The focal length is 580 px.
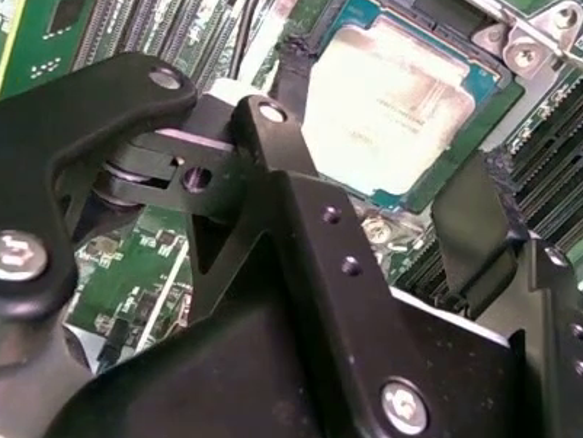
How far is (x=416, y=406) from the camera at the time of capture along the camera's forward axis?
2.50 inches

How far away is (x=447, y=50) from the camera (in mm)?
143

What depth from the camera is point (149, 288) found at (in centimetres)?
21.7

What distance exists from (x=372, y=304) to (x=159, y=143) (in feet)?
0.153

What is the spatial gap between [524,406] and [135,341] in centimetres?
18.5

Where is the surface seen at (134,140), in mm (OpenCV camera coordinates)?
(-25, -13, 96)

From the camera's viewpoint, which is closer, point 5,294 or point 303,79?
point 5,294

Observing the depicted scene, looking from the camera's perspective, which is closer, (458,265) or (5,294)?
(5,294)

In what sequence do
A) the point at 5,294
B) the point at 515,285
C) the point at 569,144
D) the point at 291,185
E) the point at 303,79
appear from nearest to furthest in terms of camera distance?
the point at 5,294 → the point at 291,185 → the point at 515,285 → the point at 303,79 → the point at 569,144

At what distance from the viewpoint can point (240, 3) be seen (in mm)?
143

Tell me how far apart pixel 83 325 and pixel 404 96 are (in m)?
0.156

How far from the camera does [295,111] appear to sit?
11.9 centimetres

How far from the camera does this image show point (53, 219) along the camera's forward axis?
0.069 metres

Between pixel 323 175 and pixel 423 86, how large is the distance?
0.132ft

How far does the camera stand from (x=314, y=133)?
159 mm

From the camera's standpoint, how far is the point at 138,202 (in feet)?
0.341

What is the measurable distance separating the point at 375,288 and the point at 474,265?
5.7 cm

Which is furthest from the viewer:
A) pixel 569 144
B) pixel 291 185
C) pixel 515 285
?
pixel 569 144

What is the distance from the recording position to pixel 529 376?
0.269 feet

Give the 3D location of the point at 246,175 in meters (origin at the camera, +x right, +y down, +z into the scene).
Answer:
(-0.008, -0.008, 0.103)

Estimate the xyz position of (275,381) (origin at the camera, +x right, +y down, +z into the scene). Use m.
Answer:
(-0.002, 0.018, 0.067)

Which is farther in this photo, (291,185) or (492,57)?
(492,57)
